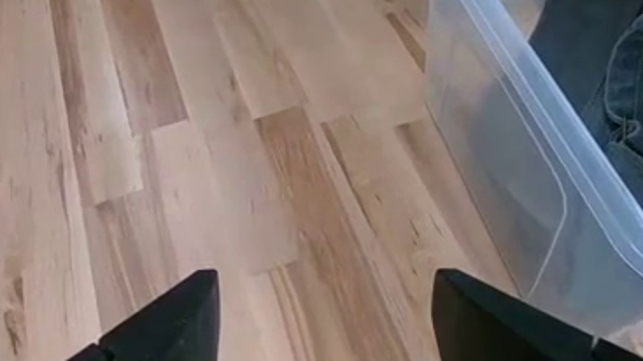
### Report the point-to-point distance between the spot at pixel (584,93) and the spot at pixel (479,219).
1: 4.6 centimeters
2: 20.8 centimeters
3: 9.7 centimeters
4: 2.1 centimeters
3: 9.7 centimeters

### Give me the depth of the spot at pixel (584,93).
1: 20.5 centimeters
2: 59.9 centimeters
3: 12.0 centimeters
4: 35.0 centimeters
4: 35.0 centimeters

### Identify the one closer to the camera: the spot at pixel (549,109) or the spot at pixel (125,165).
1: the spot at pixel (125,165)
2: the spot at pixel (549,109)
2: the spot at pixel (549,109)

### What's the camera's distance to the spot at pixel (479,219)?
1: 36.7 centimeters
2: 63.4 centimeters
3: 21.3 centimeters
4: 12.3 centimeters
1: 36.7 centimeters

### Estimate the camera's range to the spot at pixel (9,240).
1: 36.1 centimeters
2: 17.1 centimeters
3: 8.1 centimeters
1: 36.1 centimeters

